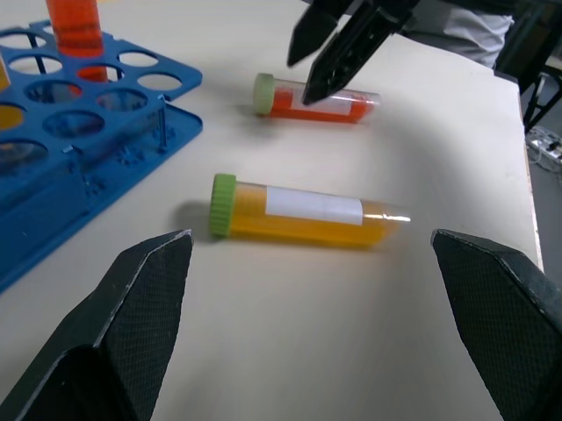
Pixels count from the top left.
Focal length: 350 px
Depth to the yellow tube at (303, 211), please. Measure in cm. 19.1 cm
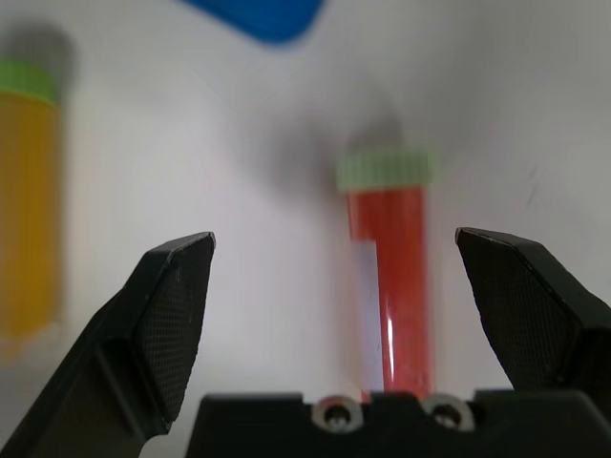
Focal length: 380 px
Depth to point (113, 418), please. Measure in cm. 6.0 cm
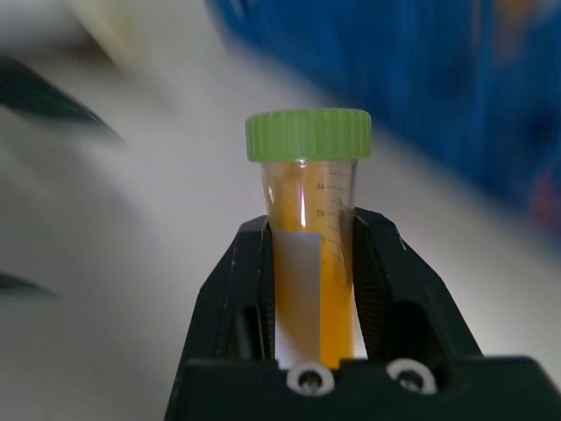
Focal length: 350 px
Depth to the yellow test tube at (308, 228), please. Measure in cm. 8.5 cm
